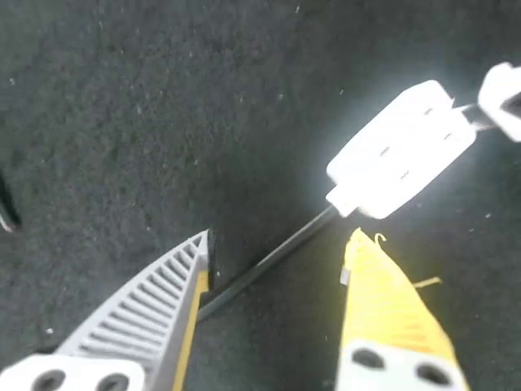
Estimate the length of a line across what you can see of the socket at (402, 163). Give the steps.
Actual size: about 3.2 cm
Edge pixels: (367, 123), (424, 187)
Size in pixels = sqrt((424 - 367)^2 + (187 - 123)^2) = 86 px
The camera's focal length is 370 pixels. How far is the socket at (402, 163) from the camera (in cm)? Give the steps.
Distance = focal length * actual size / size in pixels = 370 * 3.2 / 86 = 13.8 cm
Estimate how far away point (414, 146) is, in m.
0.14
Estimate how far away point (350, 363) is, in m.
0.07
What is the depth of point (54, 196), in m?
0.14
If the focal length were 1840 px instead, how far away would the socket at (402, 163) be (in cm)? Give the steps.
Distance = focal length * actual size / size in pixels = 1840 * 3.2 / 86 = 68.5 cm
